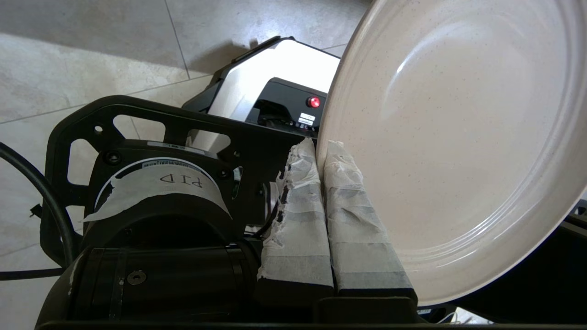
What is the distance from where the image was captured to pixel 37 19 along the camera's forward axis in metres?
0.684

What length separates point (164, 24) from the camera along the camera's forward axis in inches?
30.70

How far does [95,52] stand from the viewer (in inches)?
29.67

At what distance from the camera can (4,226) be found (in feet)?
2.644

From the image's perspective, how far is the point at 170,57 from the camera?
81.9 centimetres

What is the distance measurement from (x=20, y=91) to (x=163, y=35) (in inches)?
14.79

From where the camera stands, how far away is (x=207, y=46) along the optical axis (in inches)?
32.99

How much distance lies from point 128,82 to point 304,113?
0.493 m

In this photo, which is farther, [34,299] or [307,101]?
[34,299]

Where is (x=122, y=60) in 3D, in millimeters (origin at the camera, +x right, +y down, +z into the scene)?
(-459, -293, 782)

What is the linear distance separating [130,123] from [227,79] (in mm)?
370

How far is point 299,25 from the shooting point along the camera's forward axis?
895 mm

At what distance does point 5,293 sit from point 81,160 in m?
0.451

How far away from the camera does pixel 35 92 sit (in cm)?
74.5

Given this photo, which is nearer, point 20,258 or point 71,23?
point 71,23

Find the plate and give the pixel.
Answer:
(459, 137)

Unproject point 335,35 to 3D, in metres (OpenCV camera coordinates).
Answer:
(0.130, -0.433, 0.943)
